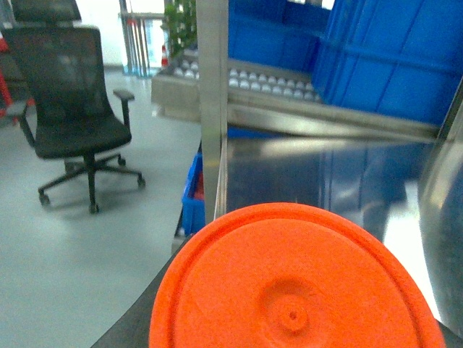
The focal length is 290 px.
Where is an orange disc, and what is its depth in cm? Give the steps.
Location: (292, 283)
Endpoints: (164, 275), (409, 275)
Span in the image = 409 - 164 = 245 px
Actual span ≈ 5.7 cm
Distance = focal length * actual span / span in the image = 290 * 5.7 / 245 = 6.7 cm
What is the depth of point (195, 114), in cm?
76.9
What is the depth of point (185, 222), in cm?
104.8
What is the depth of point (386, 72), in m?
0.754
